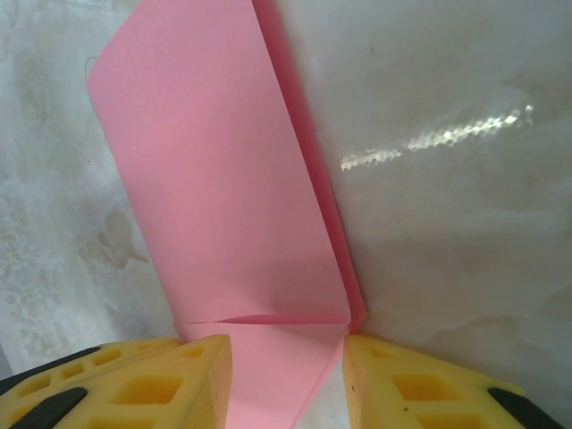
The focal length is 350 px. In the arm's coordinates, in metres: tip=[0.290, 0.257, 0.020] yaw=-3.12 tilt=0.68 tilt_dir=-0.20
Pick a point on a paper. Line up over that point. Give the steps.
Paper: pixel (188, 98)
Going straight down, the gripper lands at: (309, 333)
Error right in the image: about -0.045 m
Error up in the image: about 0.064 m
Image right, in the arm's axes = (cos(yaw), sin(yaw)) = (cos(-3.12), sin(-3.12)) = (-1.000, -0.022)
Image up, in the arm's axes = (-sin(yaw), cos(yaw)) = (0.022, -1.000)
Move = error right * image right + error up * image up = -0.045 * (-1.000, -0.022) + 0.064 * (0.022, -1.000) = (0.046, -0.063) m
Goal = tip + move = (0.290, 0.257) + (0.046, -0.063) = (0.336, 0.194) m
Distance to move = sqrt(0.046^2 + (-0.063)^2) = 0.078 m
Already lined up (within 0.02 m)? 0.078 >= 0.02, so no
